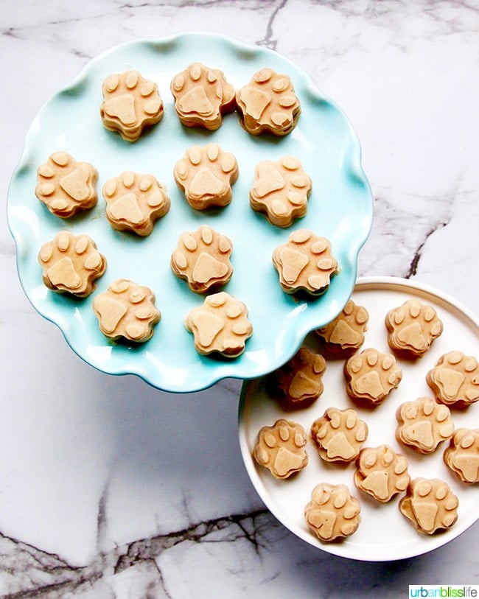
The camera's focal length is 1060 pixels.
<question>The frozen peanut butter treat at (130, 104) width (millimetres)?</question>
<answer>43 mm.</answer>
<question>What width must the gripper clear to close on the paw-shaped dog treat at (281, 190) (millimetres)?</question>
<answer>46 mm.</answer>
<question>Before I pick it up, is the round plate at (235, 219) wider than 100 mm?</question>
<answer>Yes.</answer>
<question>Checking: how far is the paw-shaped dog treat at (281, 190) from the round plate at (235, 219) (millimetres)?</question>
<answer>45 mm.</answer>
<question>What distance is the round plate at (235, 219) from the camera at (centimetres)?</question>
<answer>73.4 cm.</answer>
